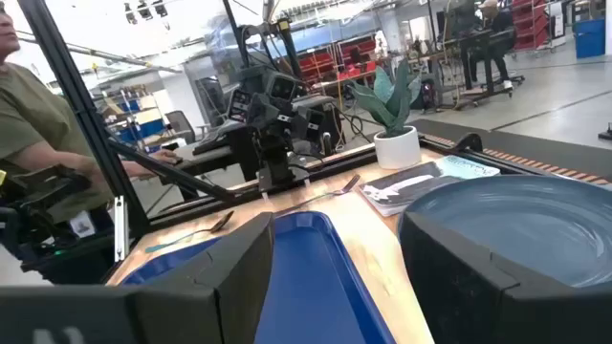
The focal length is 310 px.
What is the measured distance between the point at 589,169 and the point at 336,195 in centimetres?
239.1

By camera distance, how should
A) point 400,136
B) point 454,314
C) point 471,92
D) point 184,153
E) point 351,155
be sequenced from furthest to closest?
point 471,92, point 184,153, point 351,155, point 400,136, point 454,314

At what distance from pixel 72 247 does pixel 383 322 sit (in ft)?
2.650

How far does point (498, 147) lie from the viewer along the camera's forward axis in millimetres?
2899

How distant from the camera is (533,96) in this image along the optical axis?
372.7 cm

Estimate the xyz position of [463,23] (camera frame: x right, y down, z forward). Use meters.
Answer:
(2.152, -2.110, 4.308)

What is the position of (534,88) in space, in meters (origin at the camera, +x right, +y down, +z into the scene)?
(2.947, -1.129, 4.039)

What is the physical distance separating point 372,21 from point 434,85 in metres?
1.303

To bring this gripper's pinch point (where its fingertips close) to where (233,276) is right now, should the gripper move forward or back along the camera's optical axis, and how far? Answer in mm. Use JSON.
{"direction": "back", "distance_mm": 41}

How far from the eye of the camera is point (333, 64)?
4486mm

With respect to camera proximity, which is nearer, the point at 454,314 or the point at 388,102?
the point at 454,314

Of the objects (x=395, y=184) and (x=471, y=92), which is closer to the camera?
(x=395, y=184)

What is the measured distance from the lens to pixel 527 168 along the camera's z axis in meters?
0.528

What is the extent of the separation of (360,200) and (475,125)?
10.901 ft

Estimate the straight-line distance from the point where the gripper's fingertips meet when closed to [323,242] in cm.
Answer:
39.5

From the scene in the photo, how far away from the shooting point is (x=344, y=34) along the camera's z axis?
4489 mm

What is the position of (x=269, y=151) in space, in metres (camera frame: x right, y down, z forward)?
(-0.097, -0.056, 0.764)

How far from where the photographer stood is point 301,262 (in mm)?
453

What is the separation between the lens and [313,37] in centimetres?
440.4

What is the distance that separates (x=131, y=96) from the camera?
13.980ft

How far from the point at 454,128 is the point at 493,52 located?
1.819m

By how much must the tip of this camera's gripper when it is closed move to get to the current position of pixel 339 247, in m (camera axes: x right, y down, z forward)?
(0.032, 0.081, 0.319)

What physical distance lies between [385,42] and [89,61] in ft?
13.521

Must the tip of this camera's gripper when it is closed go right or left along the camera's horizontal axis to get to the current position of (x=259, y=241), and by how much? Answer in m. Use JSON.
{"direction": "left", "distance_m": 0.024}

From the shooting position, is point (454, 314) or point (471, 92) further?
point (471, 92)

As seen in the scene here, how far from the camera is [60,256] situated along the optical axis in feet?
2.427

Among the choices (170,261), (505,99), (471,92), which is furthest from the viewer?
(471,92)
